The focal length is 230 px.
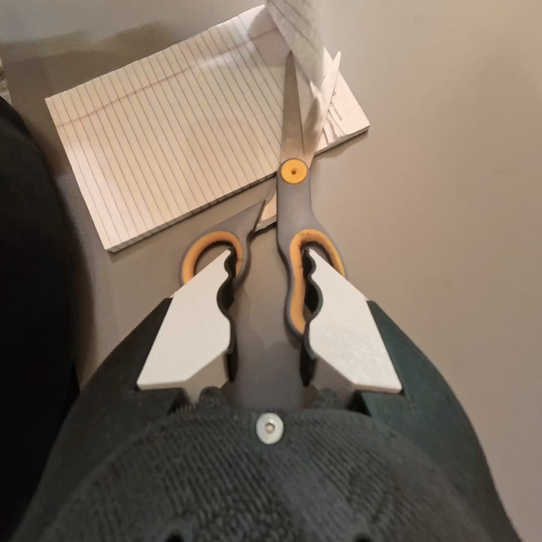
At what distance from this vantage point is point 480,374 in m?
0.141

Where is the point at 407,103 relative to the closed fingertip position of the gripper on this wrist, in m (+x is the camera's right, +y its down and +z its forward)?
(0.100, -0.108, 0.014)

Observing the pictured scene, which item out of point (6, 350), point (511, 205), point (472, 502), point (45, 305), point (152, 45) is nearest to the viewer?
point (472, 502)

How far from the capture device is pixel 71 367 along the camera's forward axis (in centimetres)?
15.0

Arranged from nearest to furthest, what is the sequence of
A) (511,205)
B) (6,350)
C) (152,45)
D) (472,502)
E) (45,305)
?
(472,502) < (6,350) < (45,305) < (511,205) < (152,45)

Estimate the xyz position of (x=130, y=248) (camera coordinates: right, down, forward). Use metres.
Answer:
(-0.099, -0.016, 0.160)

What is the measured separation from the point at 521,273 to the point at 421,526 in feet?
0.595

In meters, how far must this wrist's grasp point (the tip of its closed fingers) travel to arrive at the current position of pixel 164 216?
0.079

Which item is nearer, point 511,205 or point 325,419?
point 325,419

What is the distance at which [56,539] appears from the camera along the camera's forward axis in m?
0.037

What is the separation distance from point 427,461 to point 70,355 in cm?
18.5

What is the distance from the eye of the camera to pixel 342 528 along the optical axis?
0.038 metres

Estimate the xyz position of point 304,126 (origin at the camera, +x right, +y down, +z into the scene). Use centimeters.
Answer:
(2.3, -10.2, 16.0)

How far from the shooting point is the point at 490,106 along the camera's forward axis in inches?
6.44

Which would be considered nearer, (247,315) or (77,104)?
(247,315)

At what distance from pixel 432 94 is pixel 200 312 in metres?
0.220

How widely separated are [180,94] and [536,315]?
0.950ft

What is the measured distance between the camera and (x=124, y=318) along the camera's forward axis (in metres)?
0.154

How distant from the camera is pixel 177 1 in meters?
0.185

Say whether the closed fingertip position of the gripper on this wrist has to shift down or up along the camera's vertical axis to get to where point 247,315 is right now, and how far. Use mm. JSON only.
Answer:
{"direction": "down", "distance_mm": 44}

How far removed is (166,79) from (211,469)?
0.779 ft

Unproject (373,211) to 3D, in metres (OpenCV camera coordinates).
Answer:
(0.071, -0.041, 0.157)

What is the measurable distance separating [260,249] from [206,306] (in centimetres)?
7.4

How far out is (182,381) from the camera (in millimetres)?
63

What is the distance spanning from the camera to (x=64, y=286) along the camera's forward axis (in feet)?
0.474

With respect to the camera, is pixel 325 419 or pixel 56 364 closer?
pixel 325 419

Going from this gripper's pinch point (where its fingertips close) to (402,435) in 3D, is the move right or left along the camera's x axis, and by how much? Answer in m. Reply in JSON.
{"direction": "right", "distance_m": 0.030}
